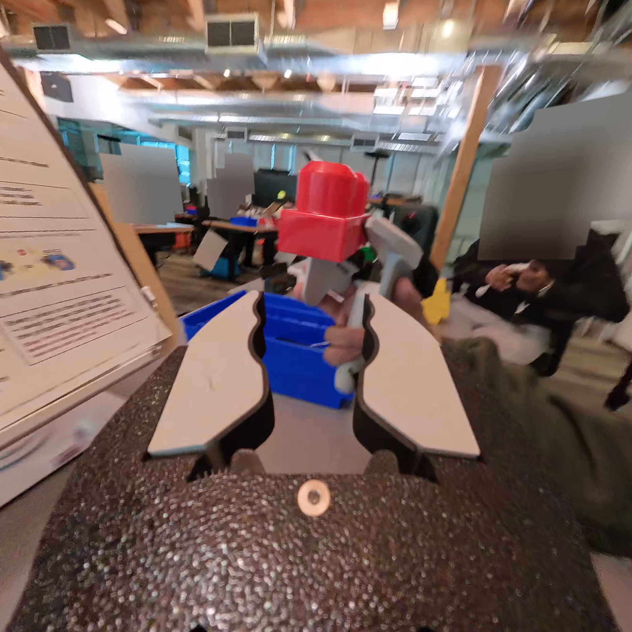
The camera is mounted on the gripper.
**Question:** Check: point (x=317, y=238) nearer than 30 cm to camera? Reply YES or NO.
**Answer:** YES

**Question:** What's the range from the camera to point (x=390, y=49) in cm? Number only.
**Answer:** 280.8

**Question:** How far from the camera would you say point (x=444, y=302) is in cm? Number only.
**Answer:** 75.8

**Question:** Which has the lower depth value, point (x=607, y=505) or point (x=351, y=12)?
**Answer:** point (x=607, y=505)

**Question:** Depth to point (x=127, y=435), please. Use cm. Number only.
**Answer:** 6.3

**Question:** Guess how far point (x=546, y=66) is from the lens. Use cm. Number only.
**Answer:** 246.5

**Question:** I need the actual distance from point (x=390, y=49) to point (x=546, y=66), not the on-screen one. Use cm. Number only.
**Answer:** 148.0

